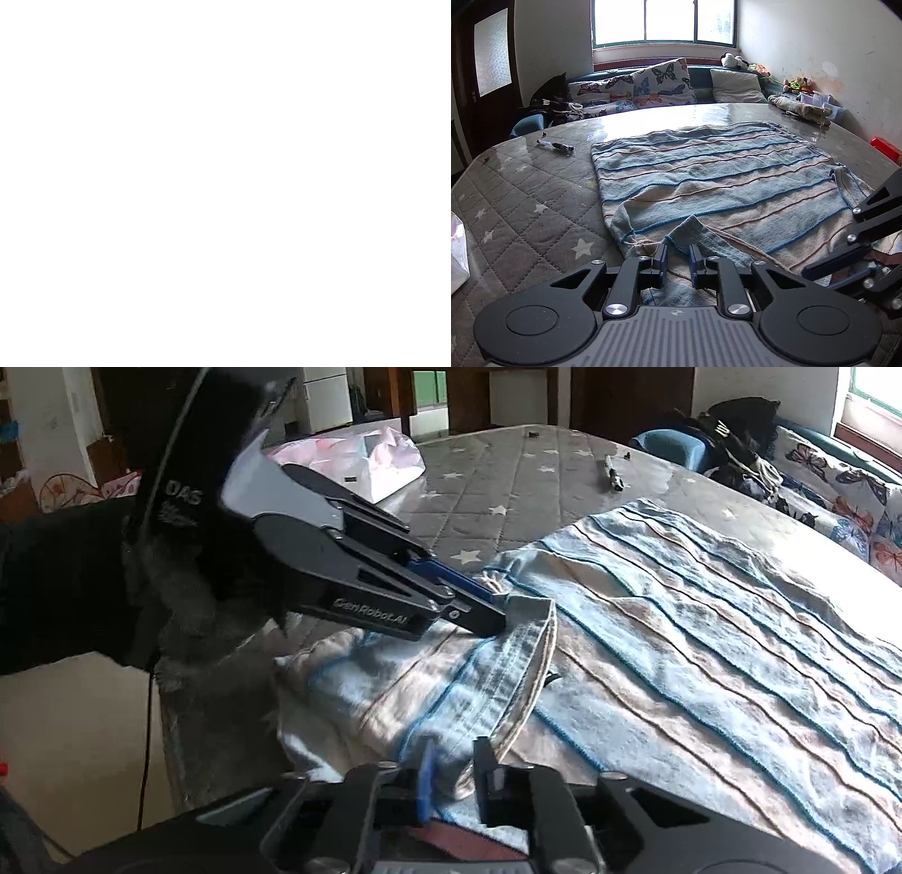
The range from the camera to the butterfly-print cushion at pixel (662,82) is 172 centimeters.
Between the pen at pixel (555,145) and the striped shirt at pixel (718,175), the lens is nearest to the striped shirt.
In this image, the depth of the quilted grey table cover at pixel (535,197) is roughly 24 centimeters.
